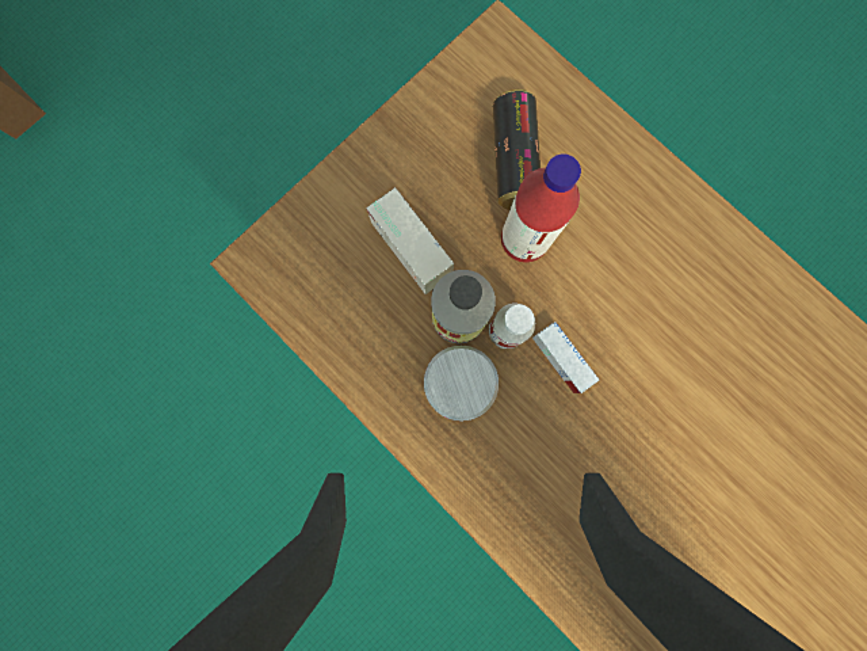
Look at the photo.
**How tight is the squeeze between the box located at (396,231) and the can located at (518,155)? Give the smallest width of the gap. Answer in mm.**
94mm

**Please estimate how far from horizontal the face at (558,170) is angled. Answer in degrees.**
0 deg

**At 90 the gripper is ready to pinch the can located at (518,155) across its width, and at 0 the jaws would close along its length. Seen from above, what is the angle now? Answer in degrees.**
88 deg

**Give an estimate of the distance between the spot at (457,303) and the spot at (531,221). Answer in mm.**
115mm

